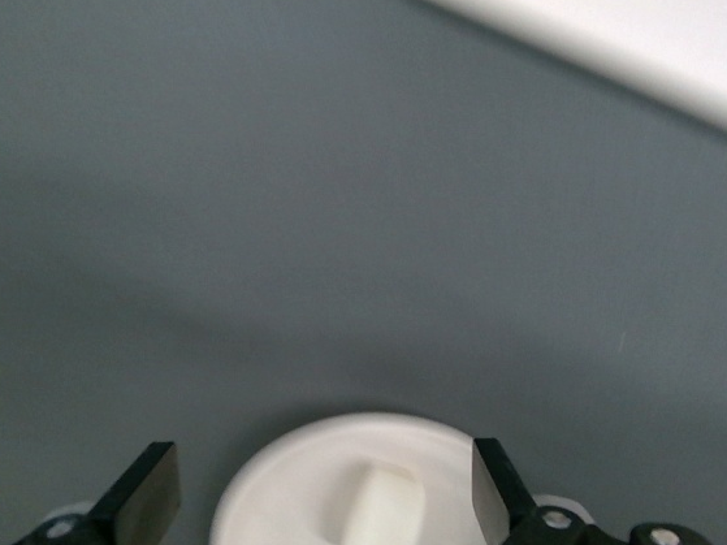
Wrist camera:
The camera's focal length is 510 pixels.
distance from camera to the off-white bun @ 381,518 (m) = 0.312
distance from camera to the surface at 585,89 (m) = 0.264
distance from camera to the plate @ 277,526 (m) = 0.313
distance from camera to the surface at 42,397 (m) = 0.309
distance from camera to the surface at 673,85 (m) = 0.260
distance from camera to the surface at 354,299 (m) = 0.291
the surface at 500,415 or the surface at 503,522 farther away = surface at 500,415
